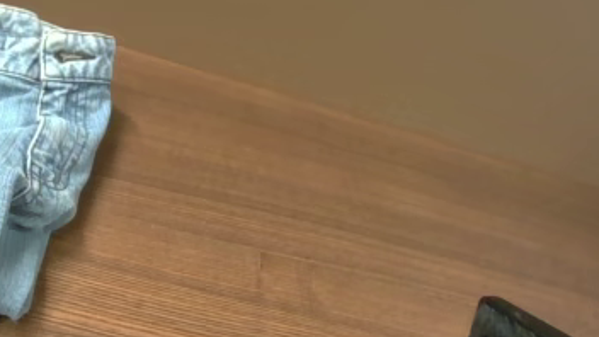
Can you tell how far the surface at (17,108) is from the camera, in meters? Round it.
0.36 meters
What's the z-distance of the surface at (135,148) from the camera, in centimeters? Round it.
43 centimeters
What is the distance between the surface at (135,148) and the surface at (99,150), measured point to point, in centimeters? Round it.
3 centimeters
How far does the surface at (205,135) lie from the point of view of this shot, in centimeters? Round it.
49 centimeters
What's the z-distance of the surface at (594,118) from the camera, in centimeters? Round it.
70 centimeters
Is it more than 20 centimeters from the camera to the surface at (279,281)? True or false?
True
